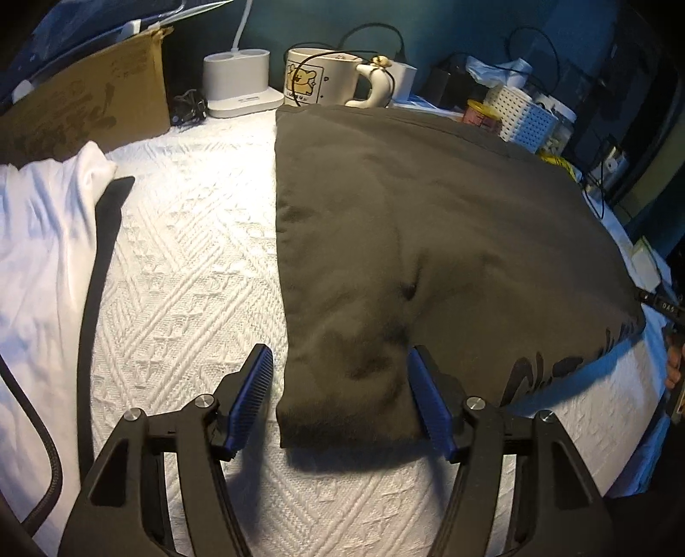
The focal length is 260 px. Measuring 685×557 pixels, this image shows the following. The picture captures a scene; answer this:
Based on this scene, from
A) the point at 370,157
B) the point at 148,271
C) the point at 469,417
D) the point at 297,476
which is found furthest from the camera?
the point at 370,157

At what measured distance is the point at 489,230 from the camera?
0.635ft

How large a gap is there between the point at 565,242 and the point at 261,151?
1.126 ft

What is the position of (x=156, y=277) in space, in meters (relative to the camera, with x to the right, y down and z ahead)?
(-0.111, -0.004, 0.129)

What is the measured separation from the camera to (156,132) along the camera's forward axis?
0.661 ft

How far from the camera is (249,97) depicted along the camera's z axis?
263 mm

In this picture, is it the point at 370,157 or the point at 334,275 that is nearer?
the point at 334,275

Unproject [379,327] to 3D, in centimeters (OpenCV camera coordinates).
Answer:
(1.9, 2.1, 12.3)

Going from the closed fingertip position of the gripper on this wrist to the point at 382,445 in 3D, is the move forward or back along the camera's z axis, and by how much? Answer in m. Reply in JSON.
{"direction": "back", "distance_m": 0.024}

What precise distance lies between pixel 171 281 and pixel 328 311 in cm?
9.3

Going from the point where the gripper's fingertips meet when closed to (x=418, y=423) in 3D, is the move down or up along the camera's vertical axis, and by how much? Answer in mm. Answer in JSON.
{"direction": "down", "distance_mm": 30}

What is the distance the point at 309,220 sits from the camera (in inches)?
6.28

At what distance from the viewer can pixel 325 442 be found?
96 millimetres

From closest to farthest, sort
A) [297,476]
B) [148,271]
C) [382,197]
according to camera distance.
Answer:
[297,476]
[148,271]
[382,197]

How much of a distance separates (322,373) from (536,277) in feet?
0.639

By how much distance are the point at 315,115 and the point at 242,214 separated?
0.141m

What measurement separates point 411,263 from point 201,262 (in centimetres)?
12.4

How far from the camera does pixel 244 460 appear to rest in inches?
3.67

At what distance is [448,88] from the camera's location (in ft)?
0.965

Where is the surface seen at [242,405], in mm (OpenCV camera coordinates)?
(-33, 41, 76)

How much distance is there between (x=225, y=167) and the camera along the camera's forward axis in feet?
0.625

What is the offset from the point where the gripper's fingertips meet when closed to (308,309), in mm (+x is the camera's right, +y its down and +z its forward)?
(-16, -22, 0)

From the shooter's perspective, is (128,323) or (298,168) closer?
(128,323)

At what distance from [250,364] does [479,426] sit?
0.086 meters

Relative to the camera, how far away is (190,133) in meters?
0.213

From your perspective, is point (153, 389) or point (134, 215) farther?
point (134, 215)

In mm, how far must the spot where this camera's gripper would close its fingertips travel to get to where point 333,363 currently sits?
19
